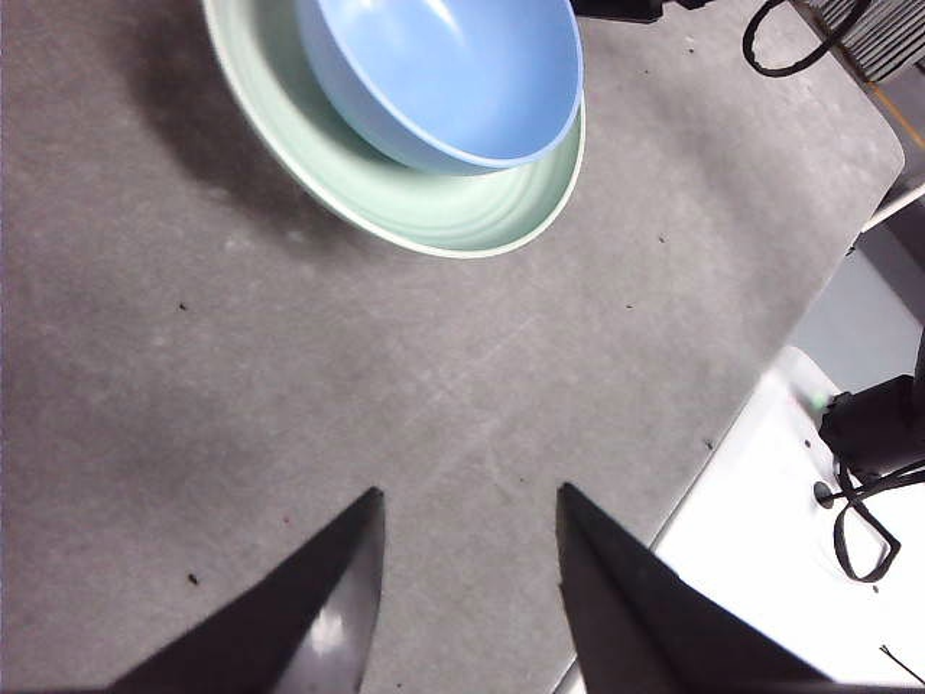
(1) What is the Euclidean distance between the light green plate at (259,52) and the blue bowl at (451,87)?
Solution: around 11.0cm
